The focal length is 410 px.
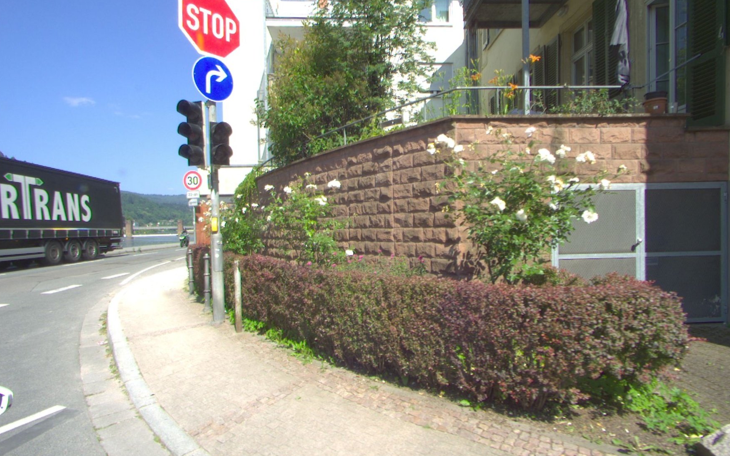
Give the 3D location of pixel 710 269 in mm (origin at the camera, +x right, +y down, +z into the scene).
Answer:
(4260, 488, 4932)

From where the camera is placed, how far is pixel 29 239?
16.8m

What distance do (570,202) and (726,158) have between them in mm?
3001

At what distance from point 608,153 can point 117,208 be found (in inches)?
959

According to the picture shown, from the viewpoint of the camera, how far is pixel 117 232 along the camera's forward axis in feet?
73.6

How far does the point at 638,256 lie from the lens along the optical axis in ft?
15.4

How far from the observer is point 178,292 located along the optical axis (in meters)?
8.52

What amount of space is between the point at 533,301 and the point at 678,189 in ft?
7.05

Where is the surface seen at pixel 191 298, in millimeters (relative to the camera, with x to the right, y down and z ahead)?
(-3254, 1275, 7728)

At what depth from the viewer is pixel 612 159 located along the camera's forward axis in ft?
15.4

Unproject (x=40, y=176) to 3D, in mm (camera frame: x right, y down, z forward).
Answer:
(-13187, -2000, 16893)

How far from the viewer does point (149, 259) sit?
19.4 m

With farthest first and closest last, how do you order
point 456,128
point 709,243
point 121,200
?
point 121,200 > point 709,243 > point 456,128

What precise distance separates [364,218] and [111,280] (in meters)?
9.27

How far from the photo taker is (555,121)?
469cm

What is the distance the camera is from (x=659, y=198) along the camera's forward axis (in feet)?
19.1

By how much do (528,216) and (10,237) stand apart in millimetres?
19256

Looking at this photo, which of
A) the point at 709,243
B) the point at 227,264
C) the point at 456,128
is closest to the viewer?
the point at 456,128

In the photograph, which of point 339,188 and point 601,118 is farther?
point 339,188

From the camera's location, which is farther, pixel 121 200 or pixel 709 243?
pixel 121 200

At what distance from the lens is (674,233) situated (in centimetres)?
546

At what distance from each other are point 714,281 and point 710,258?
274 mm

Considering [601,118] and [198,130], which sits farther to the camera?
[198,130]
